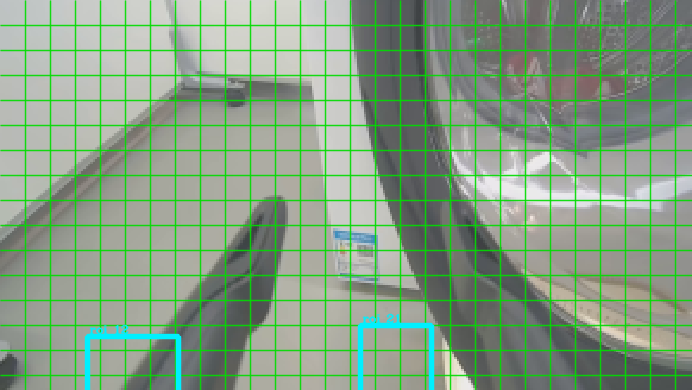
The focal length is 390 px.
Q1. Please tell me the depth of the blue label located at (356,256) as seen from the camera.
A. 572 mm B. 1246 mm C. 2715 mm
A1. A

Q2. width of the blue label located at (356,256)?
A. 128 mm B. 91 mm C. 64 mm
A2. C

